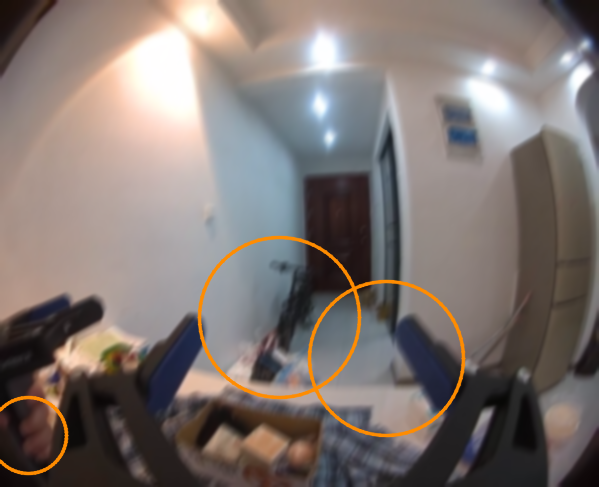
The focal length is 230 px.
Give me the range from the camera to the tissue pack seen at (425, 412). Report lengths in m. Approx. 0.30 m
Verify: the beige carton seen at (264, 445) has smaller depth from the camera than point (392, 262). Yes
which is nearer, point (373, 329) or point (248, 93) Point (248, 93)
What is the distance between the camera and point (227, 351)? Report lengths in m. Approx. 1.52 m
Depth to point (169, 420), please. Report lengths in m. Approx. 0.31 m
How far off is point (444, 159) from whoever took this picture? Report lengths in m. Approx. 1.23 m
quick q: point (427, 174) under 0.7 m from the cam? No
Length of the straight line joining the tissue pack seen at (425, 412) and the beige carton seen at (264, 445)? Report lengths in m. Approx. 0.30 m
